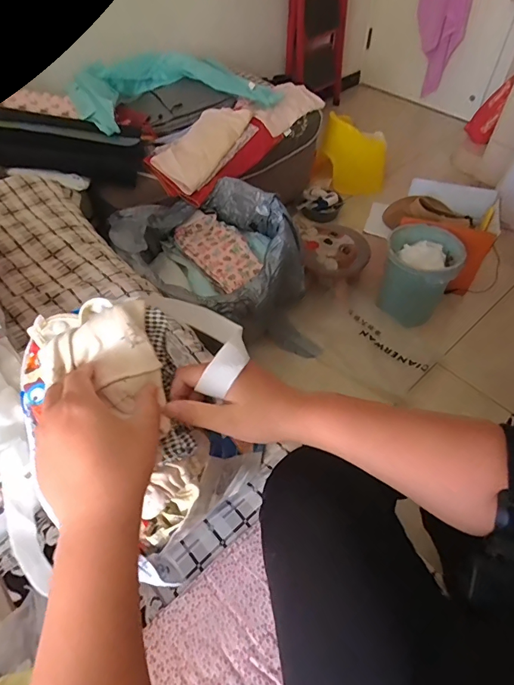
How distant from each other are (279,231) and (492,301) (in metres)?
0.913

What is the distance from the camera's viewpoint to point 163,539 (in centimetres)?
35.5

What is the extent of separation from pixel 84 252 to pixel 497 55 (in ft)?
7.736

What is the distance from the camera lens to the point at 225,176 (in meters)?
1.402

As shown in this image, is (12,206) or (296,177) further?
(296,177)

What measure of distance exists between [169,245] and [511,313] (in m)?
1.311

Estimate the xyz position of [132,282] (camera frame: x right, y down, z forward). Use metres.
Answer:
(-0.258, -0.125, 0.863)

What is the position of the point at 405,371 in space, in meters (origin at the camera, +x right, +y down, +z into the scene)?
(0.484, 0.094, 1.358)

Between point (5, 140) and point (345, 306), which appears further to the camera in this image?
point (345, 306)

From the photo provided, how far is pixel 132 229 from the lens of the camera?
1136 millimetres

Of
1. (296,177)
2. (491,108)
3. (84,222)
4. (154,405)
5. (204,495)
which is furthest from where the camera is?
(491,108)

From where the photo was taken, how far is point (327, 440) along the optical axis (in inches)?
12.92

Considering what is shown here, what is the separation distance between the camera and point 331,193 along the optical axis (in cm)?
182.6

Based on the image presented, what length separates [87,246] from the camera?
3.027ft

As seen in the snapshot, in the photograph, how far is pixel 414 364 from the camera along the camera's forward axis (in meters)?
1.371

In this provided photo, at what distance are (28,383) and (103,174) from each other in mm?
1023

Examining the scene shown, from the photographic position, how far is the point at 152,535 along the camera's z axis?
1.159 feet

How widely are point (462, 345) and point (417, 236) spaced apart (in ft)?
1.611

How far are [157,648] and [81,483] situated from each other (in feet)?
1.146

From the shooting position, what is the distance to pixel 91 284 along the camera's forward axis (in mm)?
845

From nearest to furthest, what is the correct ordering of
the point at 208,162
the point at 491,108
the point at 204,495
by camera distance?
the point at 204,495 < the point at 208,162 < the point at 491,108

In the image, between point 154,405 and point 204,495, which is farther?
point 204,495

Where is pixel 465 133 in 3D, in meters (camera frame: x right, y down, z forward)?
(1.127, -1.127, 2.252)
